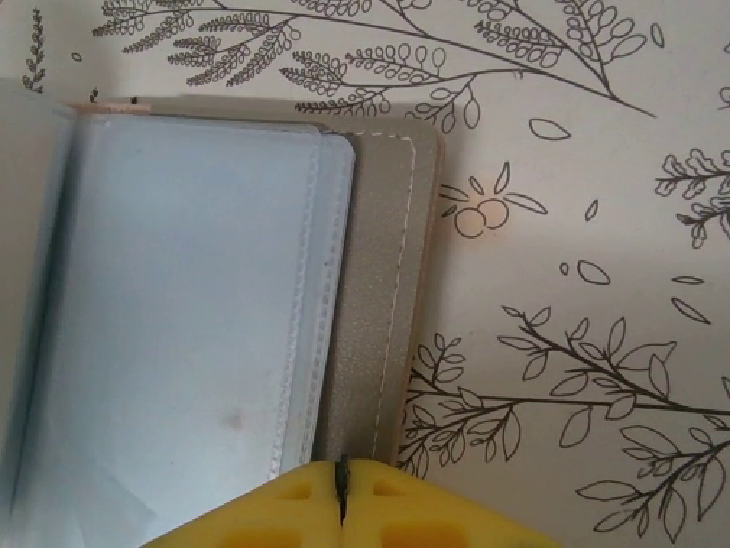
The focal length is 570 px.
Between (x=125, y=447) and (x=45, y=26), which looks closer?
(x=125, y=447)

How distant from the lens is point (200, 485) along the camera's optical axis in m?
0.099

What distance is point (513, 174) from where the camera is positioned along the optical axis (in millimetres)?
92

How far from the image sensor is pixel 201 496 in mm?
99

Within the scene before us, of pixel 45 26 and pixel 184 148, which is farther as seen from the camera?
pixel 45 26

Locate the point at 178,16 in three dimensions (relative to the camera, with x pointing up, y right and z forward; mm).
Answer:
(53, -38, 114)

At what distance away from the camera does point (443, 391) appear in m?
0.094

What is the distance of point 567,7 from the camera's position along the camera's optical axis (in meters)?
0.091

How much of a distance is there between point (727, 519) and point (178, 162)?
10.3 centimetres

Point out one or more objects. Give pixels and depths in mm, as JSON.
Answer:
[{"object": "card holder", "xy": [373, 320], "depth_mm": 92}, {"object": "bluish-grey inner panel", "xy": [185, 334], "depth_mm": 100}]

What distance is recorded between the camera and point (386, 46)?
3.92 inches

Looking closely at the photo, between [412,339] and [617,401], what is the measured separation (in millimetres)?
32

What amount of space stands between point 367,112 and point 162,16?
5.2 centimetres

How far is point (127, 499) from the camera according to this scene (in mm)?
105

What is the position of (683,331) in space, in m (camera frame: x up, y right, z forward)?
(-0.008, 0.046, 0.084)

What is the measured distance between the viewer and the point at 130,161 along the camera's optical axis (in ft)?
0.346

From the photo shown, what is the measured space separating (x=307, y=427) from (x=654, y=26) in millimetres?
82

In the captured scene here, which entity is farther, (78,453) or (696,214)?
(78,453)
